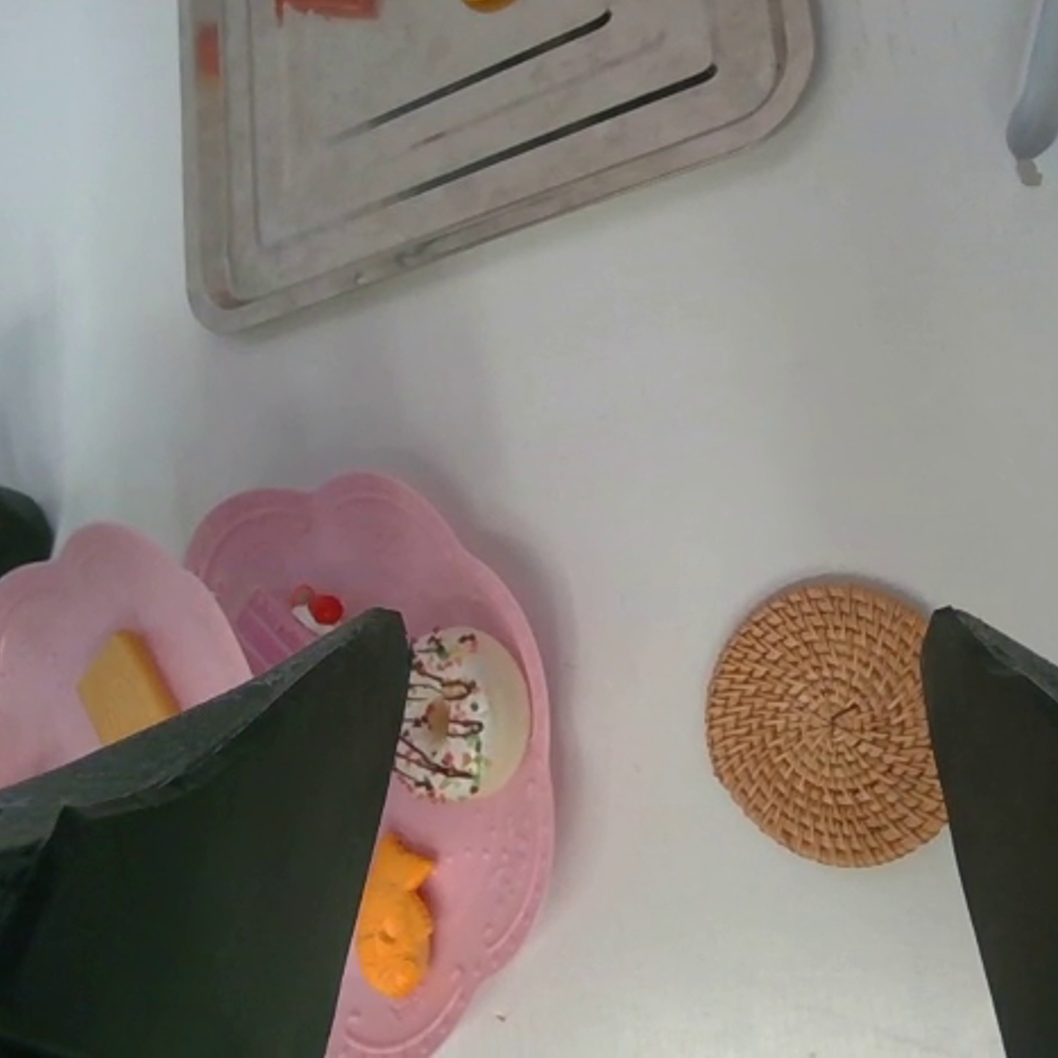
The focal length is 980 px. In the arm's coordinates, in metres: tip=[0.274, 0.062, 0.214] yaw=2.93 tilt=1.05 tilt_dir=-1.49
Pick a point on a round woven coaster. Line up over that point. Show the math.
Round woven coaster: at (818, 717)
Going straight down, the gripper lands at: (939, 612)
Error right in the image ≈ -0.042 m
Error up in the image ≈ -0.037 m
Image right, in the arm's axes = (cos(yaw), sin(yaw)) = (cos(2.93), sin(2.93)) = (-0.978, 0.210)
Image up, in the arm's axes = (-sin(yaw), cos(yaw)) = (-0.210, -0.978)
Move = error right × image right + error up × image up = -0.042 × (-0.978, 0.210) + (-0.037) × (-0.210, -0.978) = (0.049, 0.027) m
Goal = tip + move = (0.274, 0.062) + (0.049, 0.027) = (0.323, 0.089) m
Distance to move = √(0.049² + 0.027²) = 0.056 m
Already lined up (within 0.02 m)? 0.056 ≥ 0.02, so no
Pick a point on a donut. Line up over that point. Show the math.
Donut: at (465, 719)
Going straight down, the gripper lands at: (939, 612)
Error right in the image ≈ -0.170 m
Error up in the image ≈ -0.041 m
Image right, in the arm's axes = (cos(yaw), sin(yaw)) = (cos(2.93), sin(2.93)) = (-0.978, 0.210)
Image up, in the arm's axes = (-sin(yaw), cos(yaw)) = (-0.210, -0.978)
Move = error right × image right + error up × image up = -0.170 × (-0.978, 0.210) + (-0.041) × (-0.210, -0.978) = (0.175, 0.004) m
Goal = tip + move = (0.274, 0.062) + (0.175, 0.004) = (0.449, 0.066) m
Distance to move = √(0.175² + 0.004²) = 0.175 m
Already lined up (within 0.02 m)? 0.175 ≥ 0.02, so no
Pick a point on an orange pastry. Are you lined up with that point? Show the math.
Orange pastry: at (390, 923)
Going straight down, the gripper lands at: (939, 612)
Error right in the image ≈ -0.224 m
Error up in the image ≈ -0.130 m
Image right, in the arm's axes = (cos(yaw), sin(yaw)) = (cos(2.93), sin(2.93)) = (-0.978, 0.210)
Image up, in the arm's axes = (-sin(yaw), cos(yaw)) = (-0.210, -0.978)
Move = error right × image right + error up × image up = -0.224 × (-0.978, 0.210) + (-0.130) × (-0.210, -0.978) = (0.246, 0.080) m
Goal = tip + move = (0.274, 0.062) + (0.246, 0.080) = (0.520, 0.142) m
Distance to move = √(0.246² + 0.080²) = 0.259 m
Lined up (within 0.02 m)? 0.259 ≥ 0.02, so no
